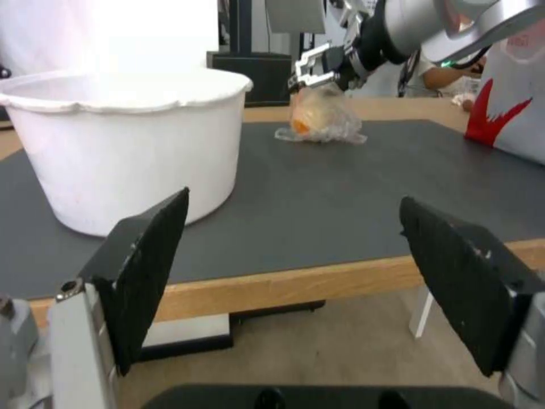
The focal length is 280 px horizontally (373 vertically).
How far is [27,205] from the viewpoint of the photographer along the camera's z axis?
29.2 centimetres

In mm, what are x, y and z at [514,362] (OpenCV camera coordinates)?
(68, 33, 76)

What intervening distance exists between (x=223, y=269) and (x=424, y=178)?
12.23 inches

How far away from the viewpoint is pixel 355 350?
3.745 ft

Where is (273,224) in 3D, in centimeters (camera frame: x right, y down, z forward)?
(0.2, 1.5, 29.4)

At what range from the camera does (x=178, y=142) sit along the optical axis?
23.5 centimetres

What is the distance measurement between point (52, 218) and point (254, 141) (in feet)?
1.00

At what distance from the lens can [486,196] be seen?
14.15 inches

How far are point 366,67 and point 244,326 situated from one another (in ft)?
3.33

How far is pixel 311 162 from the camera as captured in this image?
1.401ft

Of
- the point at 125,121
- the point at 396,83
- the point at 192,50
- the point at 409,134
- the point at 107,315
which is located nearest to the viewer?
the point at 107,315

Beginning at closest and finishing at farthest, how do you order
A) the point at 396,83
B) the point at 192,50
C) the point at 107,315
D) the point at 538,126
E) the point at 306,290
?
the point at 107,315
the point at 306,290
the point at 538,126
the point at 192,50
the point at 396,83

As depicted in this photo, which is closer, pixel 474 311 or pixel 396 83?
pixel 474 311

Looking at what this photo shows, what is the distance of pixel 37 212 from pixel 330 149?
1.322ft

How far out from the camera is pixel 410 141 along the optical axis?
1.731 feet

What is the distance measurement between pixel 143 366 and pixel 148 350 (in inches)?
1.87

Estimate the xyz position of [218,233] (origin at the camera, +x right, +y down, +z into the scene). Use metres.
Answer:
(-0.053, 0.021, 0.276)

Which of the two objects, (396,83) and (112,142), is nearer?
(112,142)

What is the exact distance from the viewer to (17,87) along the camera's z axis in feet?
0.86

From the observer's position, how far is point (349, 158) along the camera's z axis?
0.45 meters

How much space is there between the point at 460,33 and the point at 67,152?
41.1cm

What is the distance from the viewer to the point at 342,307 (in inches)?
51.86

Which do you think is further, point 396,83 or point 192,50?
point 396,83
